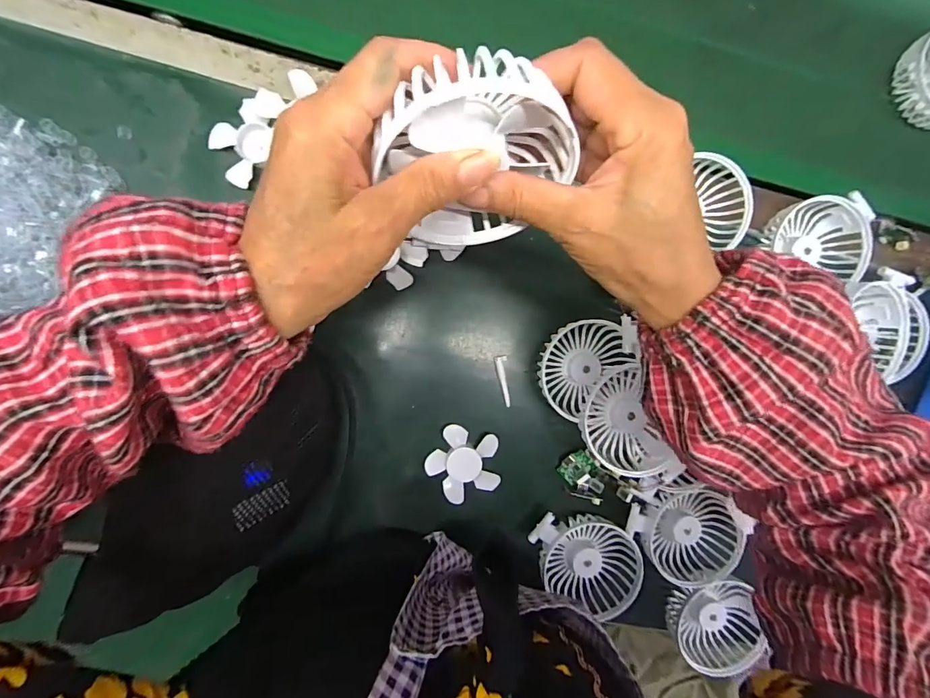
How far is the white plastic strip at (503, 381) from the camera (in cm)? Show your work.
Opposite edges: (500, 356), (506, 407)
True size ≈ 4.7 cm
Apparent size = √((506 - 500)² + (407 - 356)²) = 51 px
Focal length ≈ 430 px
Distance = focal length × true size / apparent size = 430 × 4.7 / 51 = 39.6 cm
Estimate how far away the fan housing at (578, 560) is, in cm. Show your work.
Opposite edges: (539, 566), (643, 566)
True size ≈ 9.8 cm
Apparent size = 643 - 539 = 104 px
Distance = focal length × true size / apparent size = 430 × 9.8 / 104 = 40.5 cm
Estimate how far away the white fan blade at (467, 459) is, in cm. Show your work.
Opposite edges: (457, 424), (457, 504)
True size ≈ 7.4 cm
Apparent size = 504 - 424 = 80 px
Distance = focal length × true size / apparent size = 430 × 7.4 / 80 = 39.8 cm
